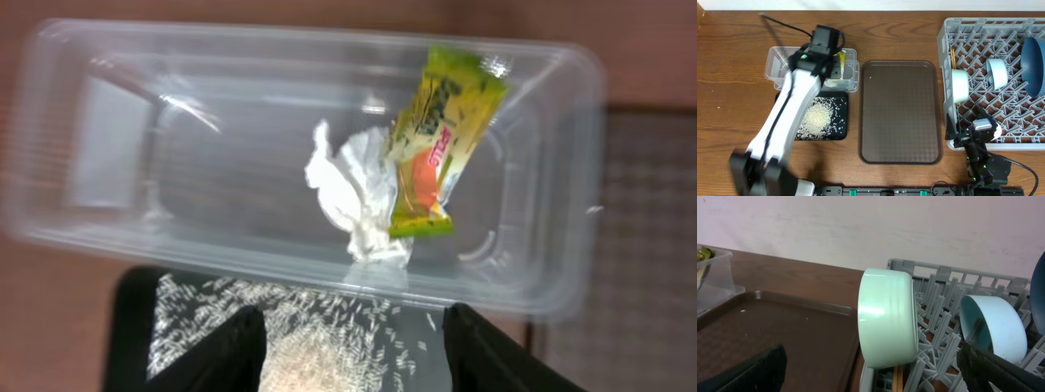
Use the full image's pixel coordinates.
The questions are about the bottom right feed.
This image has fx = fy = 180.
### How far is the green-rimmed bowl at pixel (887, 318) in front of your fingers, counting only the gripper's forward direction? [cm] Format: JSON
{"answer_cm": 5}

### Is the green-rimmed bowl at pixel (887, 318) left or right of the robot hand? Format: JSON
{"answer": "right"}

